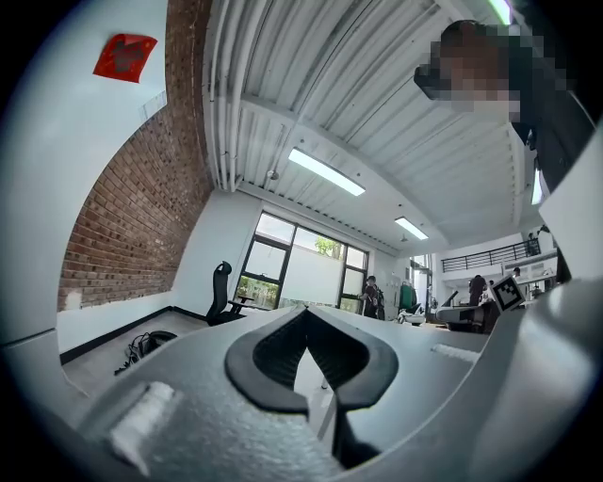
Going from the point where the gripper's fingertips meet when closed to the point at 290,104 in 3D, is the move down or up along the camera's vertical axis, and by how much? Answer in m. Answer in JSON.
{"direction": "up", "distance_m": 1.581}

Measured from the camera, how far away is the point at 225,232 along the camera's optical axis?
102.73 inches

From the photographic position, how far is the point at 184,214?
5.824 ft

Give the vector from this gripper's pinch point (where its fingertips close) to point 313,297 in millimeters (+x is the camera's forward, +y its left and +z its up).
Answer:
(3197, -259, -1438)

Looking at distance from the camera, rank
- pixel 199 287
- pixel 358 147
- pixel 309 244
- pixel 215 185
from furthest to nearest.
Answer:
pixel 309 244, pixel 215 185, pixel 199 287, pixel 358 147

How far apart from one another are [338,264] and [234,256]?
2671mm

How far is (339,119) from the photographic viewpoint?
1.329 m

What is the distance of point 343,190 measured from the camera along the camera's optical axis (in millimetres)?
2497

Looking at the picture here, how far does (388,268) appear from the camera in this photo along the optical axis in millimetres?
4250

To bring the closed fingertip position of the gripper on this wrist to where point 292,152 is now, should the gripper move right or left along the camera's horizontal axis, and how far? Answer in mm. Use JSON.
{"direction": "left", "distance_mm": 125}

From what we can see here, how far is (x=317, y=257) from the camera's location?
360.1 cm

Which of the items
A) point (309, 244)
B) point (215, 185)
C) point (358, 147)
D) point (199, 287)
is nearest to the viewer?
point (358, 147)

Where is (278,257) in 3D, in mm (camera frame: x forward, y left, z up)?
(3177, 544, -463)

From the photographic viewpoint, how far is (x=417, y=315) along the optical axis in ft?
4.637

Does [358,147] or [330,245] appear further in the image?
[330,245]

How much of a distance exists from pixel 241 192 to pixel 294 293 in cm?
256.4

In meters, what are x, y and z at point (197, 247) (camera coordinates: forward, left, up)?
(2.305, 1.963, -0.187)

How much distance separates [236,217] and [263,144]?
5.052 feet

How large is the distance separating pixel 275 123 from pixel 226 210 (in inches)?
75.21

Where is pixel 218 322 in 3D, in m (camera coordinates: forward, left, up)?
(1.364, 0.978, -0.995)

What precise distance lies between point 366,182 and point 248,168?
215.0 centimetres

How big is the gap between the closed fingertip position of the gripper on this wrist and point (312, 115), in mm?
1935

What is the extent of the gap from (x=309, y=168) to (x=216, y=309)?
81.24 inches

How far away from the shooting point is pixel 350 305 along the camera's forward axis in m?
3.684

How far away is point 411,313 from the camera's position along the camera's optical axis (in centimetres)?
149.3

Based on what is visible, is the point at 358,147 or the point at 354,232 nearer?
the point at 358,147

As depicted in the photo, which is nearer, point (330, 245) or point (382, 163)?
point (382, 163)
